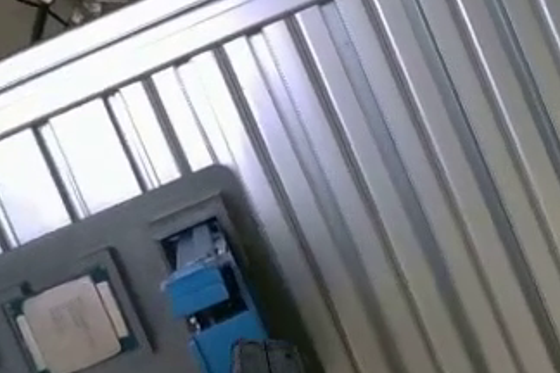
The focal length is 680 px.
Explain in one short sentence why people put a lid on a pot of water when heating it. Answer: A lid traps heat so the water boils sooner.
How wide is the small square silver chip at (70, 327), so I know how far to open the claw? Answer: 4.9 cm
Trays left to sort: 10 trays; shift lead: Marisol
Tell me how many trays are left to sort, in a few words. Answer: 10 trays left
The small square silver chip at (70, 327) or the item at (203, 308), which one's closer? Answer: the item at (203, 308)
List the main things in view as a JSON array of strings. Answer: ["computer processor", "grey holder", "blue parts", "ridged silver metal surface", "dark gripper tip"]
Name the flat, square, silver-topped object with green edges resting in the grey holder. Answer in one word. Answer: Processor
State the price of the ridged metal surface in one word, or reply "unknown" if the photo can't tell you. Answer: Unknown
